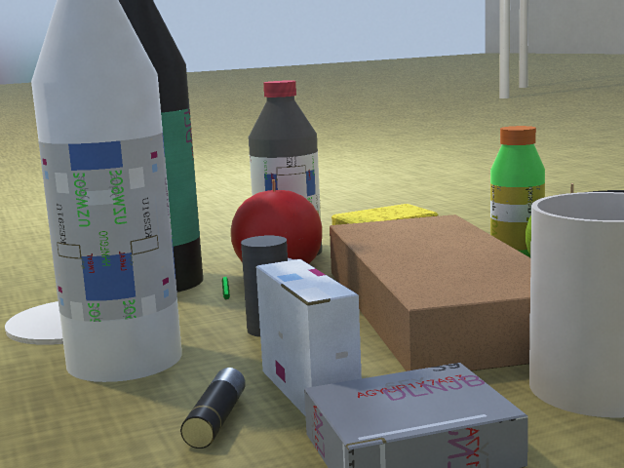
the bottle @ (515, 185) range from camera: 72.2 cm.
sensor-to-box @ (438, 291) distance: 53.8 cm.
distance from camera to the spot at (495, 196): 73.7 cm.
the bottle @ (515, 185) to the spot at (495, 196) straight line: 2.2 cm.
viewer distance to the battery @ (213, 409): 44.7 cm.
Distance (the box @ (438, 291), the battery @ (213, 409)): 17.0 cm.
